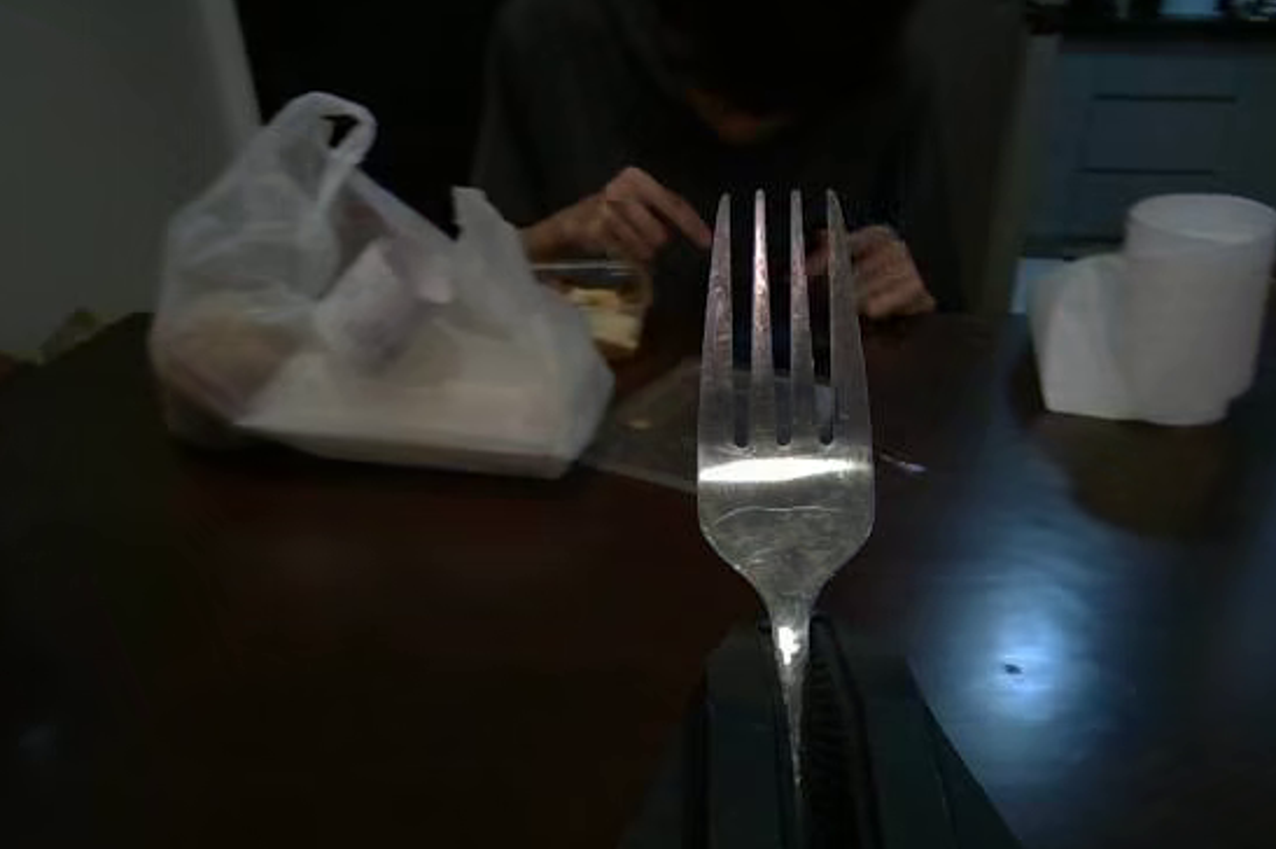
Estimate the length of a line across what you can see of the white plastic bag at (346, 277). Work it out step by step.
Physical size ≈ 20.6 cm
Edge pixels: (165, 257), (562, 302)
Size in the image = sqrt((562 - 165)^2 + (302 - 257)^2) = 400 px
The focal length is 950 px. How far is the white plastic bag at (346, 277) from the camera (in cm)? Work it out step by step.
Depth = focal length * physical size / size in the image = 950 * 20.6 / 400 = 48.9 cm
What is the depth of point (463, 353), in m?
0.460
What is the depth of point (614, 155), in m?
0.824
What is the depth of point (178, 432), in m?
0.506
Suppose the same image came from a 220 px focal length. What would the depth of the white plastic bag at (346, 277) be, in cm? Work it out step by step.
Depth = focal length * physical size / size in the image = 220 * 20.6 / 400 = 11.3 cm
